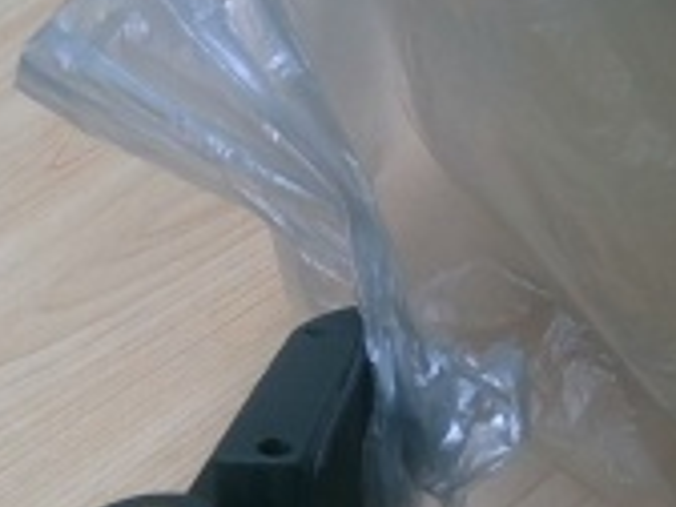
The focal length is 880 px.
The z-distance from the camera to the point at (384,327) is 106 mm.
Measured in 3D, the distance from the point at (633,412) to the point at (573,452) is 15 mm.
A straight line from the point at (255,22) to the point at (384,327) would be 40 mm long.
The real-world distance between the point at (34,476) and the point at (78,311) is approximately 47 mm.
In this image, the depth of the point at (34,476) is roughly 213 mm.
Along the optical axis, the point at (78,311) is offset behind the point at (573,452) by 75 mm.
From the lens, the point at (637,416) is about 164 mm away.
Of the point at (255,22) and the point at (633,412), nearest the camera position is the point at (255,22).
